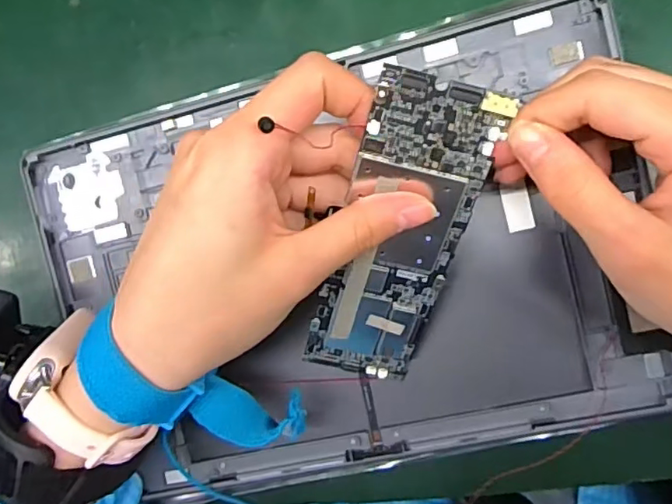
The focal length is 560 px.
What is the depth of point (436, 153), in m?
0.20
